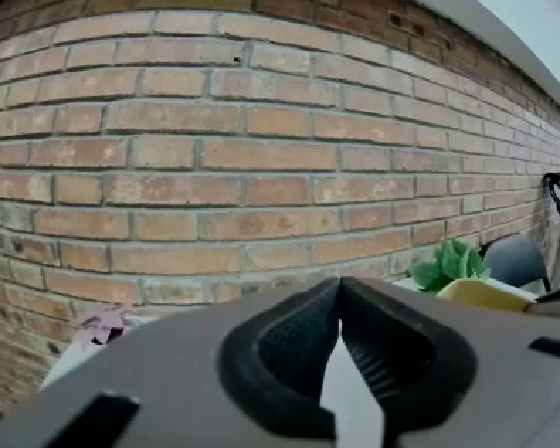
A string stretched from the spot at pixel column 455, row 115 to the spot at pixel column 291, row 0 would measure 48 cm.
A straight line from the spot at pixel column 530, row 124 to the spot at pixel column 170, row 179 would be 122 cm long.
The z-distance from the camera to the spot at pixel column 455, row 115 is 37 cm.
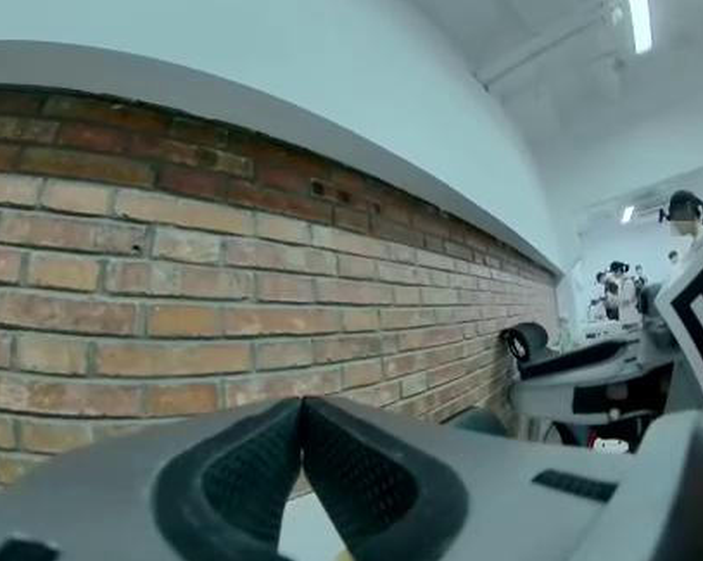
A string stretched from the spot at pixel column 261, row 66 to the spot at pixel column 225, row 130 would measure 14 cm.
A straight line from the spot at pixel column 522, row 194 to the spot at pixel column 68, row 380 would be 201 cm long.
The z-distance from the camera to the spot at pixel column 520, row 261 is 158 cm.
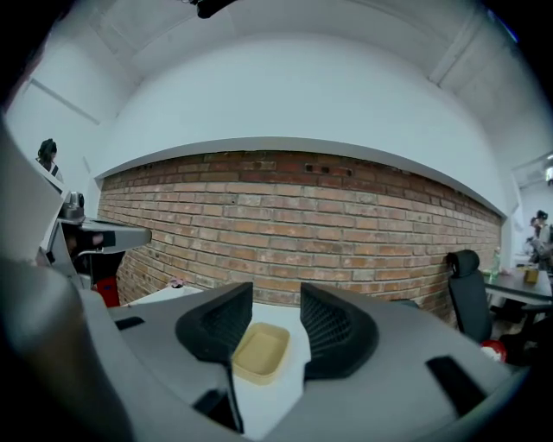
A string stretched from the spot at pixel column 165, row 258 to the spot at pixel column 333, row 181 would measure 95 cm.
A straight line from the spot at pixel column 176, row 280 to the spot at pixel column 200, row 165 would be 58 cm long.
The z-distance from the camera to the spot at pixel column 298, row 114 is 44 cm.
